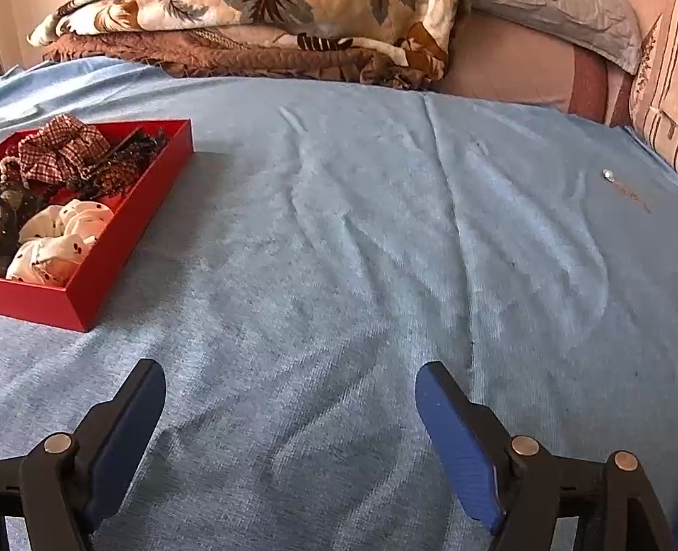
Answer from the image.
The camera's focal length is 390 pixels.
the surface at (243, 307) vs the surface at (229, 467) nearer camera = surface at (229, 467)
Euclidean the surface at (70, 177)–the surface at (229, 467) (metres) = 0.296
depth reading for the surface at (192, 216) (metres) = 0.276
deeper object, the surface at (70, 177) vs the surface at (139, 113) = surface at (139, 113)
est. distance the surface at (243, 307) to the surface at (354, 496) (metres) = 0.121
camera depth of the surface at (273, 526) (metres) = 0.130
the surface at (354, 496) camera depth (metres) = 0.144
